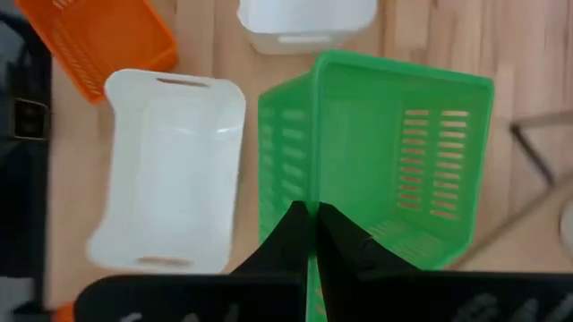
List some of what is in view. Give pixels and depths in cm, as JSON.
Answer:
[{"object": "lifted green basket", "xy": [393, 153], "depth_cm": 21.6}]

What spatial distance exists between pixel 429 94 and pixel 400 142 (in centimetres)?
4.0

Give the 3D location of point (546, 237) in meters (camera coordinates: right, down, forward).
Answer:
(0.210, 0.059, 0.229)

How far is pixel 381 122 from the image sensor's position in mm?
203

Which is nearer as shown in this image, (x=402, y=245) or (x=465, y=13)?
(x=402, y=245)

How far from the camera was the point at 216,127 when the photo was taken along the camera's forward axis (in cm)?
36.1

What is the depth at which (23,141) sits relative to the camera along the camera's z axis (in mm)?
334

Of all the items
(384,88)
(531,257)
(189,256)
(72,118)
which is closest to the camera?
(384,88)

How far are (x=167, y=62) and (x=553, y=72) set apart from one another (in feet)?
1.610

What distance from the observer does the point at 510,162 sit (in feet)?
1.244

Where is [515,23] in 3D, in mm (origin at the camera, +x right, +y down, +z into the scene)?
(303, -183, 376)

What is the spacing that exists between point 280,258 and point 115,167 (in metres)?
0.322

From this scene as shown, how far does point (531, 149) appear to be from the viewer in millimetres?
380

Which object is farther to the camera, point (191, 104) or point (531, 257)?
point (191, 104)

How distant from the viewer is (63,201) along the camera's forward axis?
0.357 m

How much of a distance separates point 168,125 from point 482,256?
13.73 inches

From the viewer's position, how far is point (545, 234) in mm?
229

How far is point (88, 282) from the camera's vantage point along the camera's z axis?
0.360 metres
